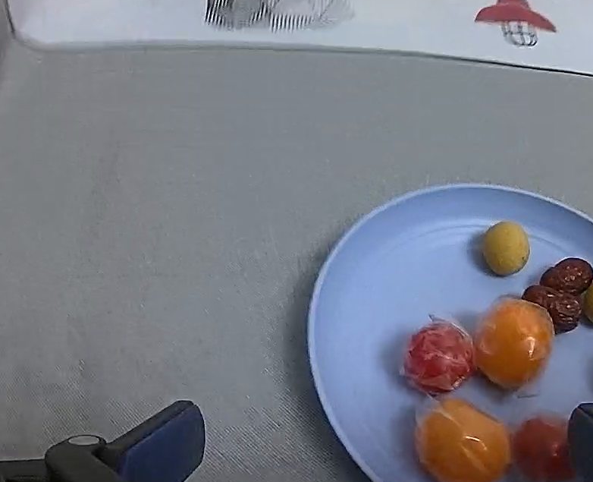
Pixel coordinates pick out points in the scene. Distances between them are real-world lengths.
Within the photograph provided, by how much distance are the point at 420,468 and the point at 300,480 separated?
51 millimetres

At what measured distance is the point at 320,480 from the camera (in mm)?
221

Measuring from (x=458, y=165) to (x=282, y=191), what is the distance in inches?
4.57

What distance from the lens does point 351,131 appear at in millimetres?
365

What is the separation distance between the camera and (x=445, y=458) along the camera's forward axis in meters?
0.206

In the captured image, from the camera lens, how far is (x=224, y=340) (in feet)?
0.864

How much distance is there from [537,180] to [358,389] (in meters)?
0.199

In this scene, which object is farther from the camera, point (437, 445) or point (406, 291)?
point (406, 291)

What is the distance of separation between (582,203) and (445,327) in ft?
0.546

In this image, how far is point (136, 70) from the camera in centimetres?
40.0

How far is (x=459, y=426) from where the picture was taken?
8.20 inches

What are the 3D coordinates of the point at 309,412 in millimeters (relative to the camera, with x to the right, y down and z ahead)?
(5, 75, 241)

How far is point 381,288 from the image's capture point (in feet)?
0.915

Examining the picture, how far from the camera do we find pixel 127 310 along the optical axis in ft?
0.890

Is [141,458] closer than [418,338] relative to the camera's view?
Yes

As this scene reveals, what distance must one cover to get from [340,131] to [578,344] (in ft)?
0.657

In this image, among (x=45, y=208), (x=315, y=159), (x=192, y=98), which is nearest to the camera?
(x=45, y=208)

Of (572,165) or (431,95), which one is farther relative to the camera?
(431,95)

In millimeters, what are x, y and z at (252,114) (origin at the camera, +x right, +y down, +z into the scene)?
(-31, -85, 372)

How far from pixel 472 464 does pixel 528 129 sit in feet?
0.873

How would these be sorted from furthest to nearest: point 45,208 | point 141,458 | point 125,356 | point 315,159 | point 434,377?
point 315,159 > point 45,208 > point 125,356 > point 434,377 > point 141,458

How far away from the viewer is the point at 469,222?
302 mm

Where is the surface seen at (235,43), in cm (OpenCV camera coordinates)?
(-5.2, -15.6, 42.8)
